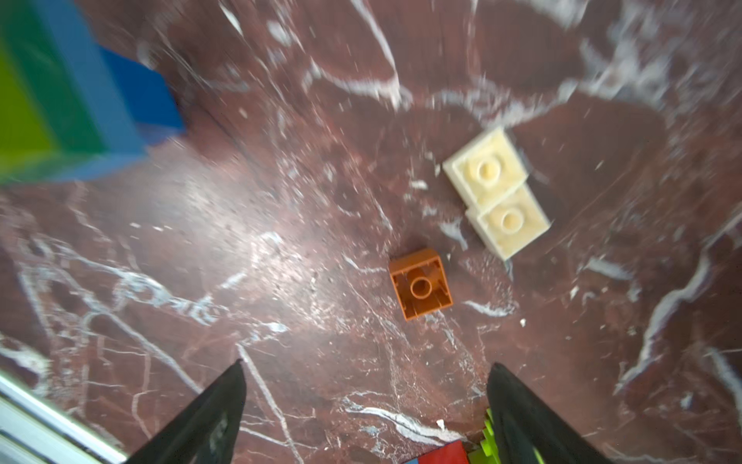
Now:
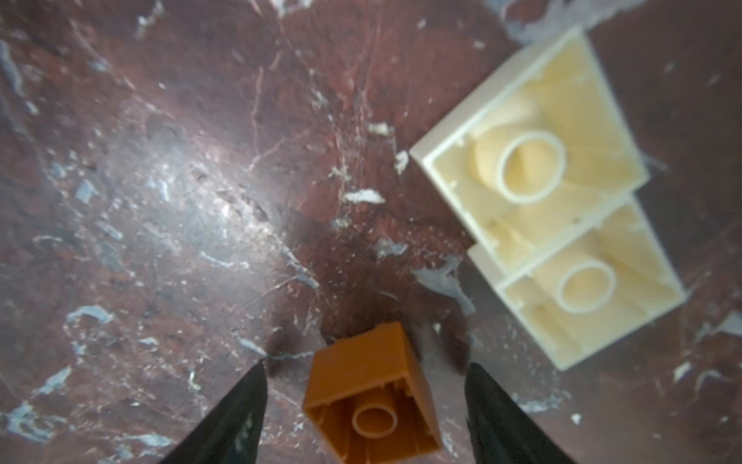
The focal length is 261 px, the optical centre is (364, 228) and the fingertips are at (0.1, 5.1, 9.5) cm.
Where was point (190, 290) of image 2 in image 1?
[327, 227]
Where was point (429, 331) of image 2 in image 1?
[445, 258]
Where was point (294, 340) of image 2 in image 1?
[374, 260]
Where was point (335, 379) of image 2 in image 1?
[406, 261]
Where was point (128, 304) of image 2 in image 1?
[291, 234]
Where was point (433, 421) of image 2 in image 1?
[448, 289]
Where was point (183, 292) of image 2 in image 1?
[323, 228]
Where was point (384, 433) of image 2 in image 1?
[425, 296]
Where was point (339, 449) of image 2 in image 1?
[403, 303]
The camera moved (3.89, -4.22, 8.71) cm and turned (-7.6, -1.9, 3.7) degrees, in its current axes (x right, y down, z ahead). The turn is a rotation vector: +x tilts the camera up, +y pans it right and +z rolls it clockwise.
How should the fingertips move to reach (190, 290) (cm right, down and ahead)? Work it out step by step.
Same point in image 1: (327, 227)
Lens distortion: small
Corrected for the turn = (327, 227) rotated by (7.6, 1.9, -3.7) degrees = (334, 194)
Disparity in x = 334 − 190 = 144 px
Pixels from centre = 334 − 364 = -30 px
Depth = (focal length × move right − pixels from centre × move ahead) / disparity = (261 × 3.89 − (-30) × 8.71) / 144 = (1015.29 − (-261.3)) / 144 = 1276.59 / 144 = 8.9 cm
Right of the camera = (x − centre x) × depth / focal length = (190 − 364) × 8.9 / 261 = -5.9 cm
Down from the camera = (y − centre y) × depth / focal length = (290 − 228) × 8.9 / 261 = 2.1 cm
Offset = (right, down, depth) − fingertips = (-5.9, 2.1, 8.9) − (0.1, 5.1, 9.5) = (-6.0, -3.0, -0.6) cm
Would closing now pinch that exact spot? no
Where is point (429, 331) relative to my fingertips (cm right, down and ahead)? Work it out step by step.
Same point in image 1: (445, 258)
Lens distortion: small
Corrected for the turn = (445, 258) rotated by (7.6, 1.9, -3.7) degrees = (455, 218)
Disparity in y = 218 − 331 = -113 px
Pixels from centre = 218 − 228 = -10 px
Depth = (focal length × move down − pixels from centre × move ahead) / disparity = (261 × (-4.22) − (-10) × 8.71) / (-113) = (-1101.42 − (-87.1)) / (-113) = -1014.32 / (-113) = 9.0 cm
Right of the camera ≈ 2.2 cm
Down from the camera ≈ 3.3 cm
Offset = (right, down, depth) − fingertips = (2.2, 3.3, 9.0) − (0.1, 5.1, 9.5) = (2.1, -1.8, -0.5) cm
Would closing now pinch that exact spot? no
